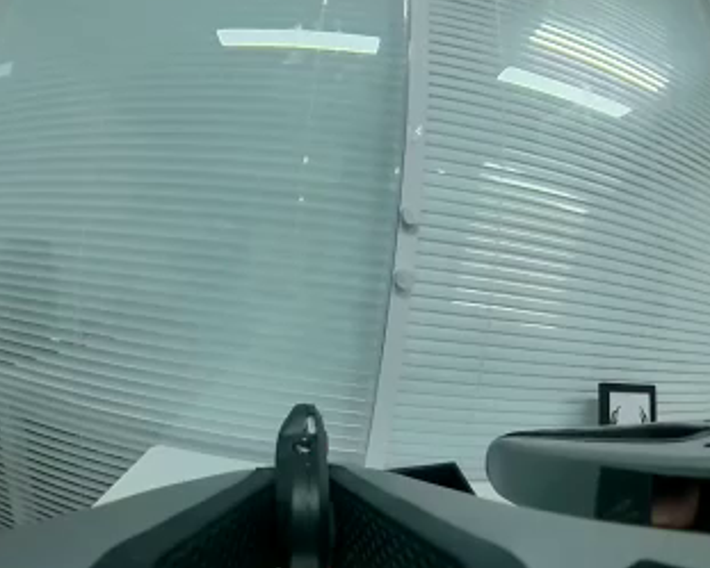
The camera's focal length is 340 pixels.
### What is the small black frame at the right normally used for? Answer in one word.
Display

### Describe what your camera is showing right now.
Behind dark and grey equipment at the bottom of the view, there is a large glass panel with closed horizontal blinds and light reflections, plus a small black-framed picture at the right.

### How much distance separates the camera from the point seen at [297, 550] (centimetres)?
7.0

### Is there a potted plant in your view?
No, there isn't one.

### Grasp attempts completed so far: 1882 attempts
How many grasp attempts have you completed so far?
I have completed 1882 grasp attempts so far.

